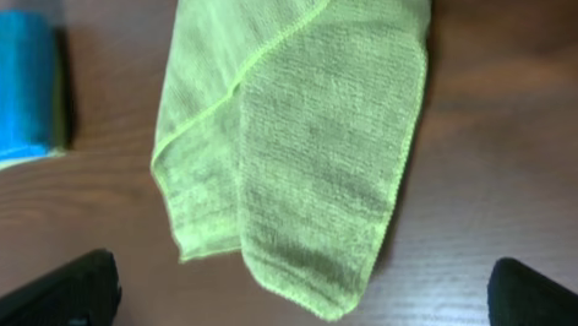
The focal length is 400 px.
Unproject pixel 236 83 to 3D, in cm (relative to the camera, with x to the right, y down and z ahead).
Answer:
(-3.1, -4.7, 23.6)

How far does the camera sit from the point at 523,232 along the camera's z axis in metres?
0.17

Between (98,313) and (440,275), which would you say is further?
(440,275)

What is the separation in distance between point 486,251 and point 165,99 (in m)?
0.22

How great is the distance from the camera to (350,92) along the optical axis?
0.19 m

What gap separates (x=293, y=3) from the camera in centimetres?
19.7

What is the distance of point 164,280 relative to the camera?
324 millimetres

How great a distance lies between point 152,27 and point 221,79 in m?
0.10

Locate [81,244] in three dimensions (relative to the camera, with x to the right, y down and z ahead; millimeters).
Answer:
(-206, 80, 404)

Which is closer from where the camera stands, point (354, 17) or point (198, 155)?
point (354, 17)

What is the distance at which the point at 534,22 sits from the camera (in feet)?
0.50

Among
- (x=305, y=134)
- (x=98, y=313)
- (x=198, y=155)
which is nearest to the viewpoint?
(x=98, y=313)

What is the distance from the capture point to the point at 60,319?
0.250 feet

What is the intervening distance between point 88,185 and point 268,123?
0.25 metres

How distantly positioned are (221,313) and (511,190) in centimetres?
20.8

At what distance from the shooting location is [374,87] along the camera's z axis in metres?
0.19

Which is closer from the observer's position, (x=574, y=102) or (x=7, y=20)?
(x=574, y=102)

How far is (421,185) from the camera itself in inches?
7.46

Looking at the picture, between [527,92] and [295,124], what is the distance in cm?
10.8

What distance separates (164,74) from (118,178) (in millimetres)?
111

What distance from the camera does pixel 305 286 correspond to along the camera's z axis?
0.647 ft

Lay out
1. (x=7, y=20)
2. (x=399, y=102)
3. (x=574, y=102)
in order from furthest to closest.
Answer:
(x=7, y=20) > (x=399, y=102) > (x=574, y=102)

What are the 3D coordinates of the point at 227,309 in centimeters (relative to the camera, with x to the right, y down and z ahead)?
(-4.3, 10.1, 28.2)
